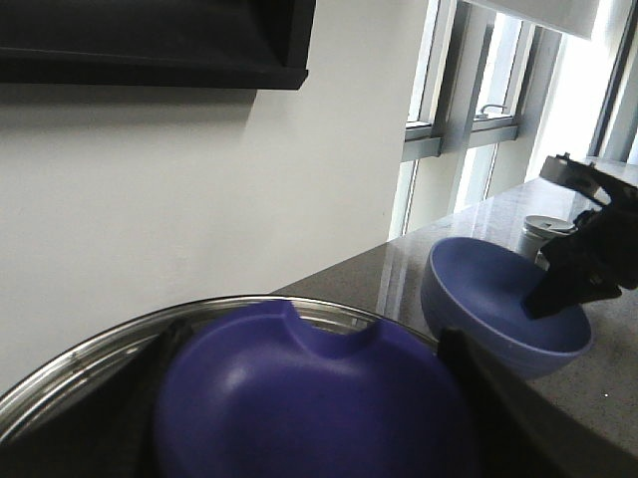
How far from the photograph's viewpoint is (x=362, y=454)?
0.084 m

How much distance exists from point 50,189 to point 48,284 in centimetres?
8.8

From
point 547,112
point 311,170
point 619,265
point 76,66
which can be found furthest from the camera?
point 547,112

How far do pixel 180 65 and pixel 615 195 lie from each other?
1.230 ft

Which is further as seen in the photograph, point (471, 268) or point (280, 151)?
point (280, 151)

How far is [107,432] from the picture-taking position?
67mm

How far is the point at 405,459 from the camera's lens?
8.4 cm

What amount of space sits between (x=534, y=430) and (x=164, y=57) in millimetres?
396

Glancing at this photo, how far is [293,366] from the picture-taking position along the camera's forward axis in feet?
0.310

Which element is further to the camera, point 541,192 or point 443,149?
point 443,149

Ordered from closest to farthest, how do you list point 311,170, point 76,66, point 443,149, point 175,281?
point 76,66 < point 175,281 < point 311,170 < point 443,149

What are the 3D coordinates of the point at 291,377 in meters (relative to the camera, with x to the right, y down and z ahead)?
(-0.005, 0.030, 0.093)

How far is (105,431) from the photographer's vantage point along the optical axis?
2.64 inches

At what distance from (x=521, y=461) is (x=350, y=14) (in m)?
0.642

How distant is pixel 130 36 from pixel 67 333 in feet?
0.924

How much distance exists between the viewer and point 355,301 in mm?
700

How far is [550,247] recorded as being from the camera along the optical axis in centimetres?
43.9

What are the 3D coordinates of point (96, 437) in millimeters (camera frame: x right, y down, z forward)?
(-30, 29, 66)

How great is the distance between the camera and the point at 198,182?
53.5cm

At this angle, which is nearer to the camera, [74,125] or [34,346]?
[74,125]

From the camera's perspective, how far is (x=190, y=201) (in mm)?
535

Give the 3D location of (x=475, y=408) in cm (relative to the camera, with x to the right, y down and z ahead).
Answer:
(2.7, 3.3, 8.6)

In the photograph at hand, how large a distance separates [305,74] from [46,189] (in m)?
0.270
